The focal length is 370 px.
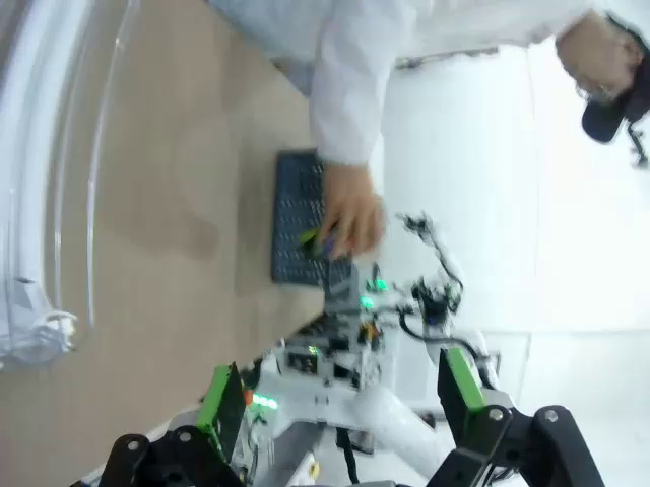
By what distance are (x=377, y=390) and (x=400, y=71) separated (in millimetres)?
4156

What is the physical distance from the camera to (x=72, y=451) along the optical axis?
267 millimetres

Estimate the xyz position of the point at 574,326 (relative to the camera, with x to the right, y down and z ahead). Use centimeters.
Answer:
(293.1, 77.2, 374.4)

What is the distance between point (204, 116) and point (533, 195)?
163.78 inches

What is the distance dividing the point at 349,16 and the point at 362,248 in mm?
352

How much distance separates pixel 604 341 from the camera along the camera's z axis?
3.624 m

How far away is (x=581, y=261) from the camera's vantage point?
3.649m

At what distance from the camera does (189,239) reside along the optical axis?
0.472m

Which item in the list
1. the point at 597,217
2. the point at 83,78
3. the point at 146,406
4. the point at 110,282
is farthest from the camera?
the point at 597,217

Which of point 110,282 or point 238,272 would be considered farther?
point 238,272

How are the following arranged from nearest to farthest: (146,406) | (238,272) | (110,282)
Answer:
(110,282) → (146,406) → (238,272)

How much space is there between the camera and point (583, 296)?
3.679m

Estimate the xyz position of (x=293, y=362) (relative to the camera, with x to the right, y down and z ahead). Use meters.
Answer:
(-0.346, 0.880, 3.124)

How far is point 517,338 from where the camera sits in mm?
3974

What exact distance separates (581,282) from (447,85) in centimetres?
283.9

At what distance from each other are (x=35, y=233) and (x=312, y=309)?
0.842 m

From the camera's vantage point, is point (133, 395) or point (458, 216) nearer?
point (133, 395)

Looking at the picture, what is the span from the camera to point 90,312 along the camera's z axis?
309mm

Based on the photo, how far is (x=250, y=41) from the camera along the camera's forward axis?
1.847 feet

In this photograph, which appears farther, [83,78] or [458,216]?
[458,216]

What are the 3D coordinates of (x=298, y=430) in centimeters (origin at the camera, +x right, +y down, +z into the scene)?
(-36.5, 178.6, 361.0)

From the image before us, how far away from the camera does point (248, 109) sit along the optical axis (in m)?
0.591

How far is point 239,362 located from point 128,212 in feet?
1.201
